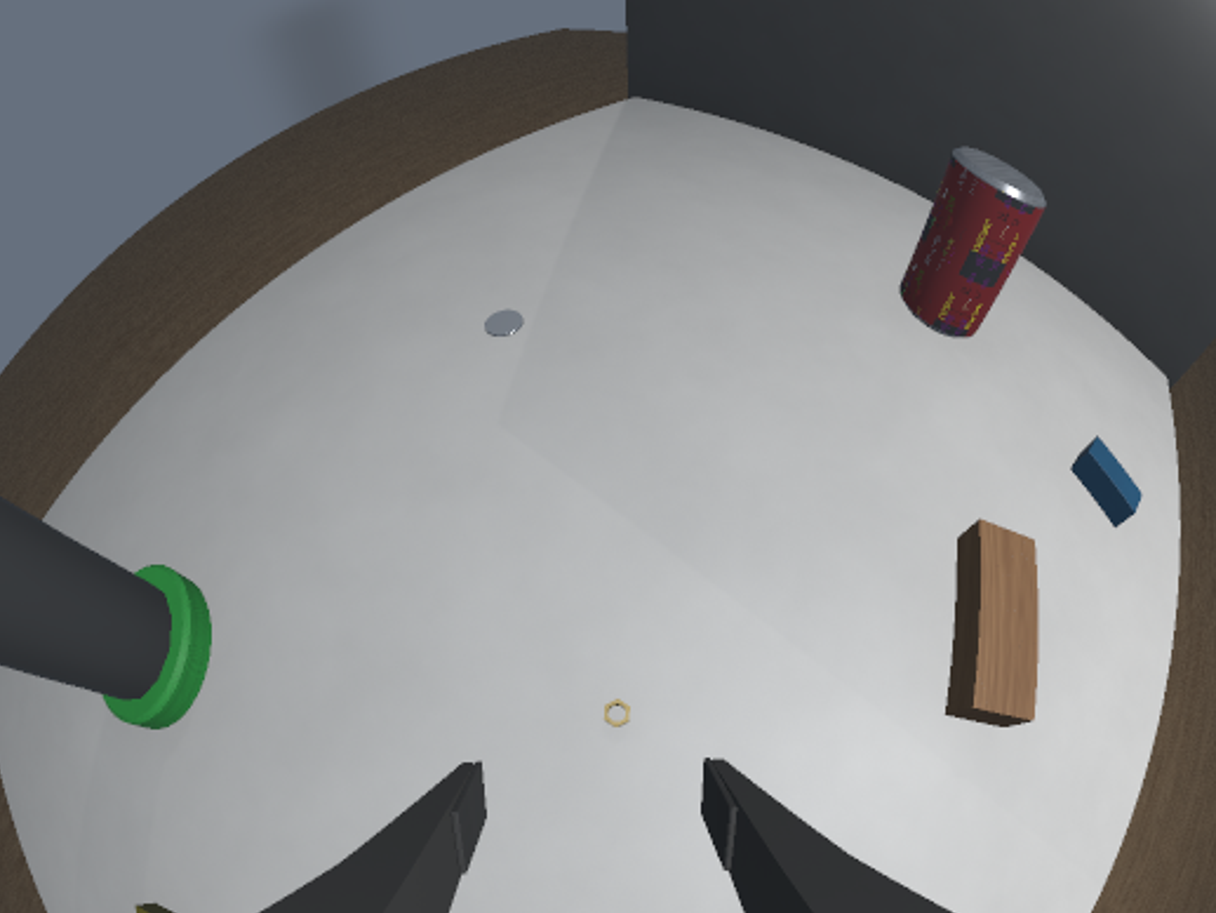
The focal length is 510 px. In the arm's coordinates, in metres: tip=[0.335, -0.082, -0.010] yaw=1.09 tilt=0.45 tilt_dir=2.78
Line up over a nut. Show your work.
Nut: at (617, 702)
Where the gripper would land: (605, 780)
Offset right in the picture ≈ 0.004 m
Offset up in the picture ≈ 0.030 m
Picture right, in the arm's axes = (cos(yaw), sin(yaw)) = (cos(1.09), sin(1.09)) = (0.462, 0.887)
Picture up, in the arm's axes = (-sin(yaw), cos(yaw)) = (-0.887, 0.462)
Move = offset right × picture right + offset up × picture up = 0.004 × (0.462, 0.887) + 0.030 × (-0.887, 0.462) = (-0.025, 0.017) m
Goal = tip + move = (0.335, -0.082) + (-0.025, 0.017) = (0.310, -0.065) m
Length of the move = √((-0.025)² + 0.017²) = 0.030 m
Lined up already (within 0.02 m)? 0.030 ≥ 0.02, so no
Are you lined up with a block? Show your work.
Block: at (996, 627)
Where the gripper would land: (605, 780)
Offset right in the picture ≈ 0.171 m
Offset up in the picture ≈ 0.043 m
Picture right, in the arm's axes = (cos(yaw), sin(yaw)) = (cos(1.09), sin(1.09)) = (0.462, 0.887)
Picture up, in the arm's axes = (-sin(yaw), cos(yaw)) = (-0.887, 0.462)
Move = offset right × picture right + offset up × picture up = 0.171 × (0.462, 0.887) + 0.043 × (-0.887, 0.462) = (0.041, 0.172) m
Goal = tip + move = (0.335, -0.082) + (0.041, 0.172) = (0.376, 0.090) m
Length of the move = √(0.041² + 0.172²) = 0.177 m
Lined up (within 0.02 m)? 0.177 ≥ 0.02, so no
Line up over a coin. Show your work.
Coin: at (504, 323)
Where the gripper would land: (605, 780)
Offset right in the picture ≈ -0.056 m
Offset up in the picture ≈ 0.246 m
Picture right, in the arm's axes = (cos(yaw), sin(yaw)) = (cos(1.09), sin(1.09)) = (0.462, 0.887)
Picture up, in the arm's axes = (-sin(yaw), cos(yaw)) = (-0.887, 0.462)
Move = offset right × picture right + offset up × picture up = -0.056 × (0.462, 0.887) + 0.246 × (-0.887, 0.462) = (-0.244, 0.064) m
Goal = tip + move = (0.335, -0.082) + (-0.244, 0.064) = (0.091, -0.018) m
Length of the move = √((-0.244)² + 0.064²) = 0.252 m
Lined up already (within 0.02 m)? 0.252 ≥ 0.02, so no
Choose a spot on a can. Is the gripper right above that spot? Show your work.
Can: at (970, 243)
Where the gripper would land: (605, 780)
Offset right in the picture ≈ 0.225 m
Offset up in the picture ≈ 0.249 m
Picture right, in the arm's axes = (cos(yaw), sin(yaw)) = (cos(1.09), sin(1.09)) = (0.462, 0.887)
Picture up, in the arm's axes = (-sin(yaw), cos(yaw)) = (-0.887, 0.462)
Move = offset right × picture right + offset up × picture up = 0.225 × (0.462, 0.887) + 0.249 × (-0.887, 0.462) = (-0.117, 0.315) m
Goal = tip + move = (0.335, -0.082) + (-0.117, 0.315) = (0.218, 0.233) m
Length of the move = √((-0.117)² + 0.315²) = 0.336 m
Lined up (within 0.02 m)? 0.336 ≥ 0.02, so no
